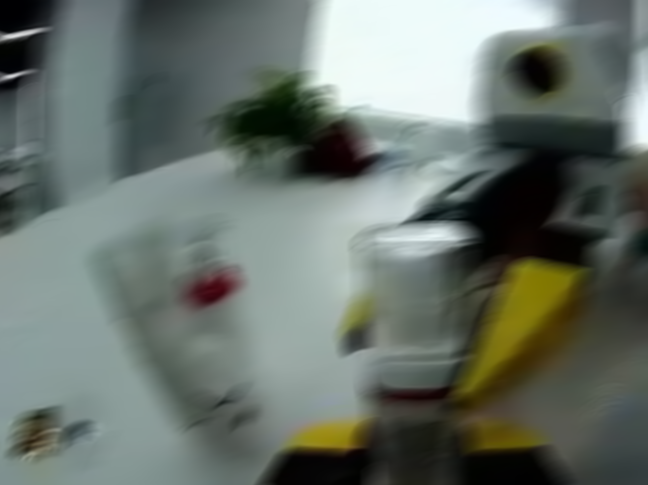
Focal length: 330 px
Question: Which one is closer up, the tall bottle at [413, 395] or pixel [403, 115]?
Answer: Between the tall bottle at [413, 395] and pixel [403, 115], the one that comes first in depth is the tall bottle at [413, 395].

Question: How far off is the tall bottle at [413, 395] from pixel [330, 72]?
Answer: The vector from pixel [330, 72] to the tall bottle at [413, 395] has a length of 259.2 centimeters.

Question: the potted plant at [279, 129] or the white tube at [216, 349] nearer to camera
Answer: Of the potted plant at [279, 129] and the white tube at [216, 349], the one in front from the camera's view is the white tube.

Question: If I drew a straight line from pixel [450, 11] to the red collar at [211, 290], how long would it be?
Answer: The straight-line distance between pixel [450, 11] and the red collar at [211, 290] is 244.5 centimeters.

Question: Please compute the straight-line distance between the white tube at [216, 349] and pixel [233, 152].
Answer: The Euclidean distance from the white tube at [216, 349] to pixel [233, 152] measures 143.6 centimeters.

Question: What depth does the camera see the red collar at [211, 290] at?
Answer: From the viewpoint of this photo, the red collar at [211, 290] is 22.3 centimeters away.

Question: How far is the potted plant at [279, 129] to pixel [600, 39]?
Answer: The segment joining the potted plant at [279, 129] and pixel [600, 39] has a length of 91.1 centimeters.

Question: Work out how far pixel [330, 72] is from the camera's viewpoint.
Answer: Looking through the camera, pixel [330, 72] is about 229.1 centimeters away.

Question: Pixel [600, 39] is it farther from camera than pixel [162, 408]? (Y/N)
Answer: N

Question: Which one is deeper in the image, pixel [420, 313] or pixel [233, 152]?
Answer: In this photo, of pixel [233, 152] and pixel [420, 313], the more distant one is pixel [233, 152].

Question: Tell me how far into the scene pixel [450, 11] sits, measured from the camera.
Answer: From the lens, pixel [450, 11] is about 177.1 centimeters away.

